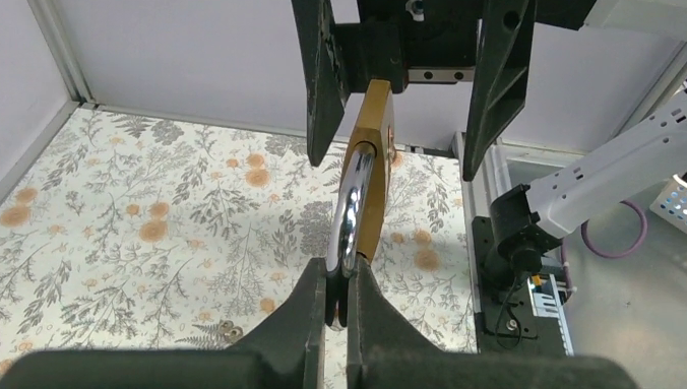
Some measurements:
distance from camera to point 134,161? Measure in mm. 725 millimetres
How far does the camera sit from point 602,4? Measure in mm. 310 millimetres
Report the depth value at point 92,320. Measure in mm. 539 millimetres
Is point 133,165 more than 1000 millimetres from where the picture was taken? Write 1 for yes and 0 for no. 0
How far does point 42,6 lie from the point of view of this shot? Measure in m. 0.715 metres
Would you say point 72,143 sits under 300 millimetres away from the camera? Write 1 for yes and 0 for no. 0
